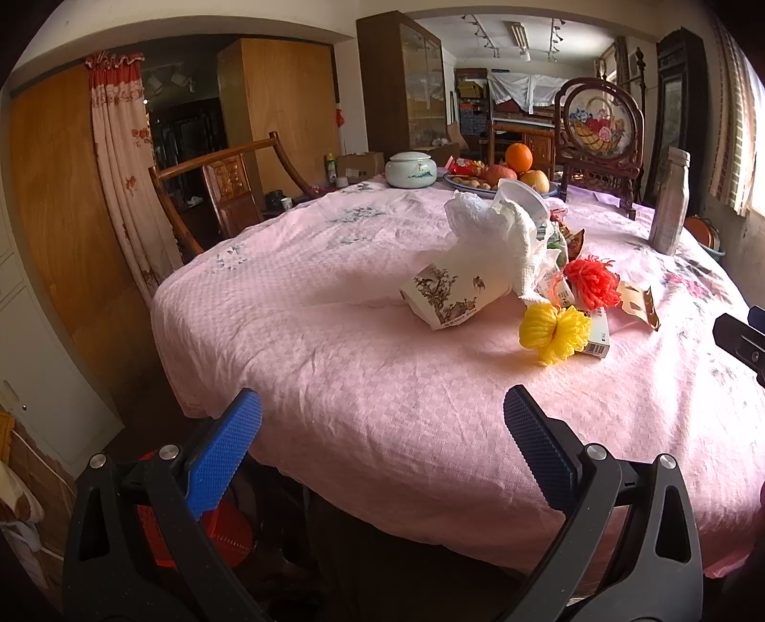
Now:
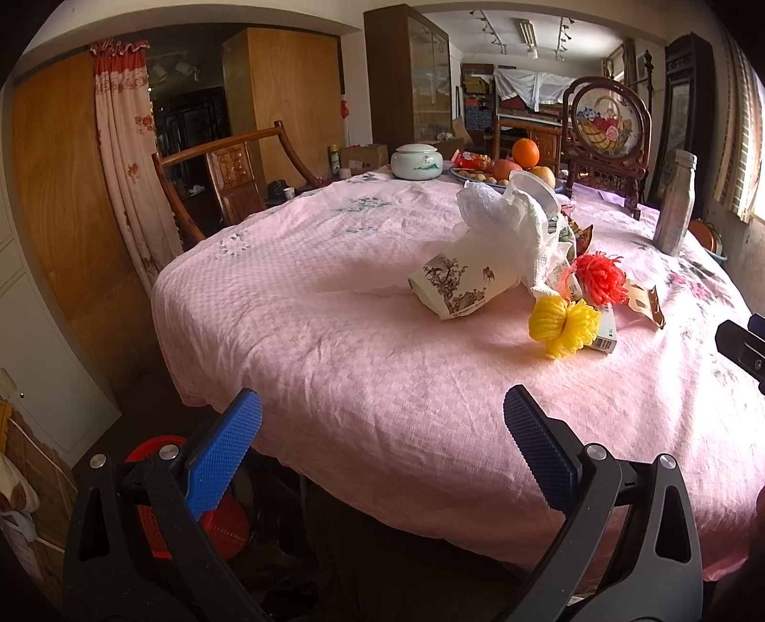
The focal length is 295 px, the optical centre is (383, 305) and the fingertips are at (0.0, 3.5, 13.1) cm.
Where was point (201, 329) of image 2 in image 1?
[199, 343]
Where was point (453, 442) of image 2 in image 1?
[443, 451]
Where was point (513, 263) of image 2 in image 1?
[503, 272]
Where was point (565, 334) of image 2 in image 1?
[556, 341]
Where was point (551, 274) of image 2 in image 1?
[542, 281]
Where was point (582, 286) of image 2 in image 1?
[574, 291]
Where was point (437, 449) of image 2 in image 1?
[428, 458]
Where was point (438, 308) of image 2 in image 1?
[429, 319]
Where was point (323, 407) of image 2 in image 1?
[318, 418]
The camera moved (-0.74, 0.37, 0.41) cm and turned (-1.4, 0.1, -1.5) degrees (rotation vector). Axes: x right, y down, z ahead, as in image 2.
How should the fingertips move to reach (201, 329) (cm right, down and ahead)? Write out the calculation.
Same point in image 1: (199, 343)
Lens distortion: too large to triangulate
Depth by eye ≈ 25.6 cm
Right of the camera ≈ -18.4 cm
Down from the camera ≈ 2.4 cm
From the fingertips = (right, down, depth) - fingertips = (-18.4, 2.4, 25.6) - (0.0, 3.5, 13.1) = (-18.4, -1.1, 12.5) cm
Between the fingers? no
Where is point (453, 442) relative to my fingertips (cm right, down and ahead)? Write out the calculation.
Same point in image 1: (443, 451)
Lens distortion: large, but it has little effect on this depth
Without the rotation = (443, 451) rotated by (1.4, -0.1, 1.5) degrees = (438, 444)
Shift in x = 438 - 453 = -15 px
Pixels from centre = 438 - 383 = 55 px
Depth = (focal length × move right - pixels from centre × move ahead) / shift = (295 × (-0.74) - 55 × 0.41) / (-15) = (-218.3 - 22.55) / (-15) = -240.85 / (-15) = 16.1 cm
Right of the camera ≈ 4.2 cm
Down from the camera ≈ 8.3 cm
From the fingertips = (right, down, depth) - fingertips = (4.2, 8.3, 16.1) - (0.0, 3.5, 13.1) = (4.2, 4.8, 3.0) cm
Between the fingers? no
